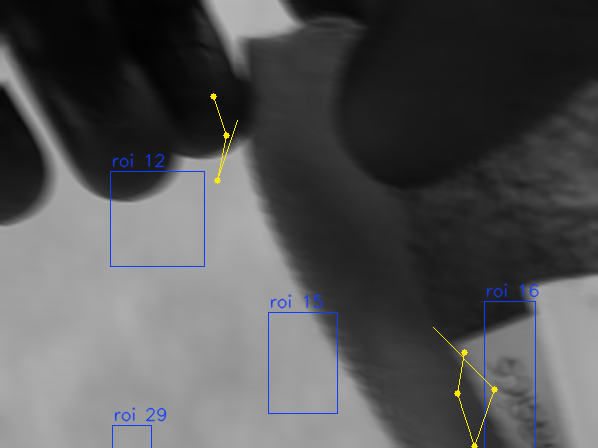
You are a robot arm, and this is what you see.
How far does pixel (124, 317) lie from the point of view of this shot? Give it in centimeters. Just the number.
70.8
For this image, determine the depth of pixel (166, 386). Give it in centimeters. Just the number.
70.6
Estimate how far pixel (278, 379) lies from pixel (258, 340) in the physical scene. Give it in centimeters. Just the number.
3.6
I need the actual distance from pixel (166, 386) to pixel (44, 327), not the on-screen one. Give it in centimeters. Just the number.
11.4
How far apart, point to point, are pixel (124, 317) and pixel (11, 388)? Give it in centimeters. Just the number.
11.2
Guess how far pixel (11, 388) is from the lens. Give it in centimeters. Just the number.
69.7
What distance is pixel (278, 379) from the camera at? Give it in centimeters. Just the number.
71.3
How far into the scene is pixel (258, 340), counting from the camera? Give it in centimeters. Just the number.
71.4
